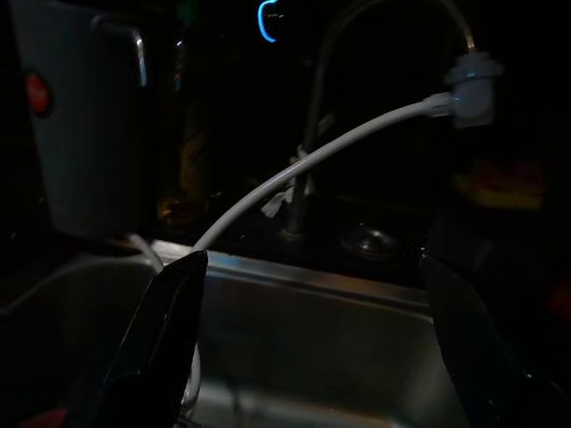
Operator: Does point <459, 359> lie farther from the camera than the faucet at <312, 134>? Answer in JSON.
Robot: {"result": false}
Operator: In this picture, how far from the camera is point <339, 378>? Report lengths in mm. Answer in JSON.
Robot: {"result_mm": 460}
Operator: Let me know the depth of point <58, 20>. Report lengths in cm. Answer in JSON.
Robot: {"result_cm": 32.5}
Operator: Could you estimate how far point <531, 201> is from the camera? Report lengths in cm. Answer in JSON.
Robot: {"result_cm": 40.1}
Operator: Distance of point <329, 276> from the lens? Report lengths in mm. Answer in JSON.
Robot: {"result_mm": 438}
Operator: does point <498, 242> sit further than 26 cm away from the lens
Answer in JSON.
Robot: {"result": true}
